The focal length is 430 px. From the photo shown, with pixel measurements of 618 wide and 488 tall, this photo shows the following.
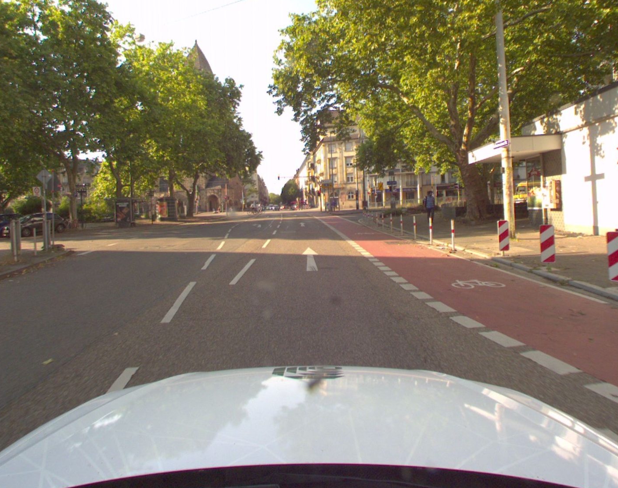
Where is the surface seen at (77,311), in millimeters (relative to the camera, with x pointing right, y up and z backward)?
(-3356, -948, -6215)

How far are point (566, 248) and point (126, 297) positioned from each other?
34.7 ft

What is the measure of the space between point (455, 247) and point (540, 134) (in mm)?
5972

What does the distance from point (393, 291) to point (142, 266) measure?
6662 mm

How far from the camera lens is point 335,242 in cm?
1594

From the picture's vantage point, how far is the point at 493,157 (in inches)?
706

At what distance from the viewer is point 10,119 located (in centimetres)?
2354

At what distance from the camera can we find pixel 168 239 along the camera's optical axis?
62.5 ft

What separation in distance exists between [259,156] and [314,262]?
56.8m

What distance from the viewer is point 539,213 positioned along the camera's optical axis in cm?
1752

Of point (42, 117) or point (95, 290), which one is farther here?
point (42, 117)

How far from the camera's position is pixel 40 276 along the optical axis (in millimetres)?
10112

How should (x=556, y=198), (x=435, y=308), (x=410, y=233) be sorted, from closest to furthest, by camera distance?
1. (x=435, y=308)
2. (x=556, y=198)
3. (x=410, y=233)

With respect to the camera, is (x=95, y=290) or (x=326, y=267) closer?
(x=95, y=290)

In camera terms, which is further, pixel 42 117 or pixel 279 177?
pixel 279 177

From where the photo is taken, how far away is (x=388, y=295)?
6905 mm

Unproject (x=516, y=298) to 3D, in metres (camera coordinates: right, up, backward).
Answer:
(3.11, -0.78, -6.57)

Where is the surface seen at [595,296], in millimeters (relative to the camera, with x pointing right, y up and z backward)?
(4305, -760, -6603)

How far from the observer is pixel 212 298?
6821 millimetres

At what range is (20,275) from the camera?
10.2m

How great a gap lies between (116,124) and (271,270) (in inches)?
1105

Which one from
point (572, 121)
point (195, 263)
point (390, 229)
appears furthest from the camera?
point (390, 229)

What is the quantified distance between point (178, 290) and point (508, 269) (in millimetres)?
6710
